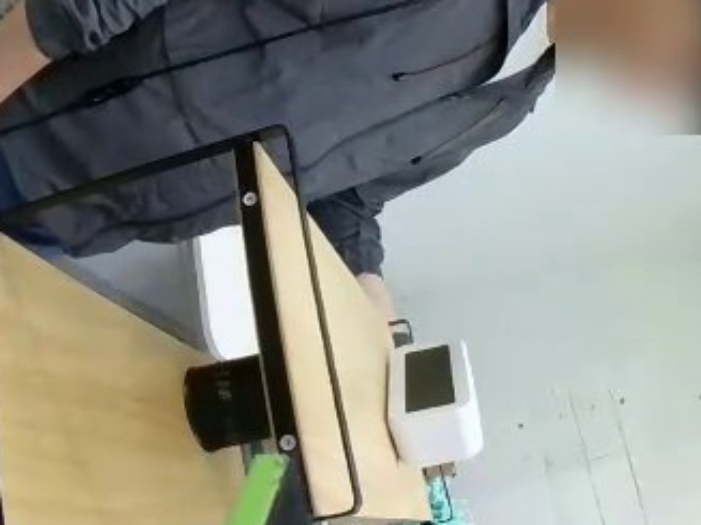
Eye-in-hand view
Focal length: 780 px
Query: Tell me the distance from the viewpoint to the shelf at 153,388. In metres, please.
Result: 0.625 m
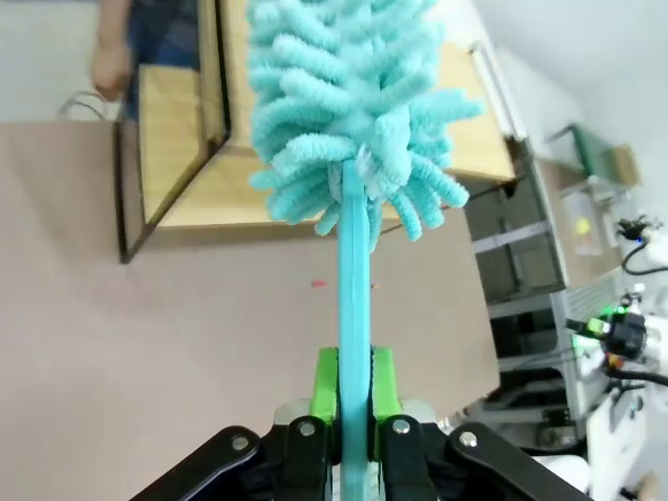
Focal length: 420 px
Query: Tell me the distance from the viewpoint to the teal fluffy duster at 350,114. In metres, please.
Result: 0.127 m
